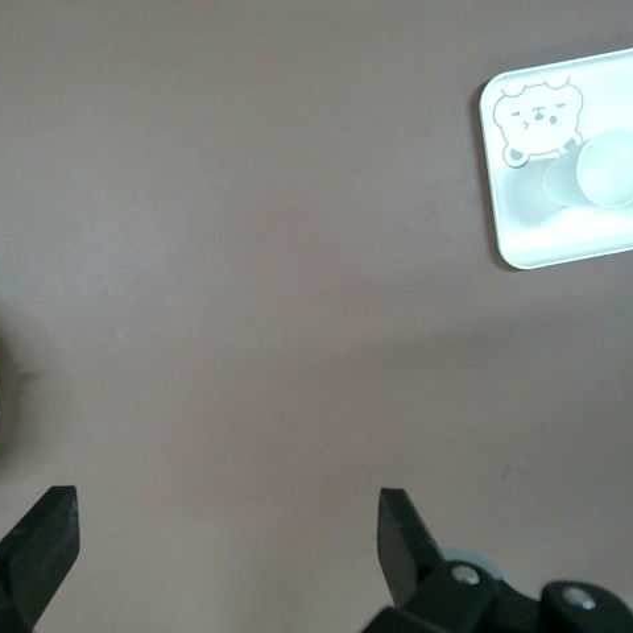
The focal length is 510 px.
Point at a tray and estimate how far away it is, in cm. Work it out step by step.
Location: (572, 231)
Edge pixels: (572, 61), (608, 253)
Size in pixels = sqrt((608 - 572)^2 + (253 - 61)^2) = 195 px
Actual size: about 22.1 cm
Distance from the camera = focal length * actual size / size in pixels = 510 * 22.1 / 195 = 57.8 cm
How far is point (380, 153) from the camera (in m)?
0.582
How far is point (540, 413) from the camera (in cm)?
61.6
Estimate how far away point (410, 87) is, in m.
0.575
